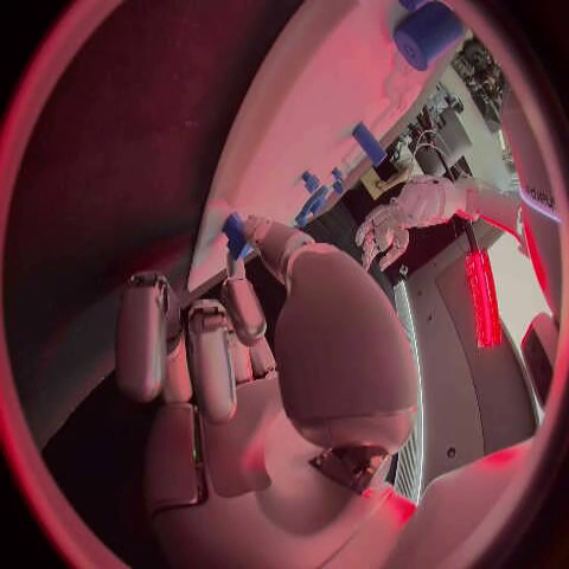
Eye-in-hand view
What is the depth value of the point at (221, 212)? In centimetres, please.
About 10.9 centimetres.
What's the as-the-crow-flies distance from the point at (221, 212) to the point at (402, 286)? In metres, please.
About 3.286 metres.
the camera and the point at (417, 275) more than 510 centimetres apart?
No.
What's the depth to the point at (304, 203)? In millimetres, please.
About 262 millimetres.
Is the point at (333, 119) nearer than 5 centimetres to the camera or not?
No.
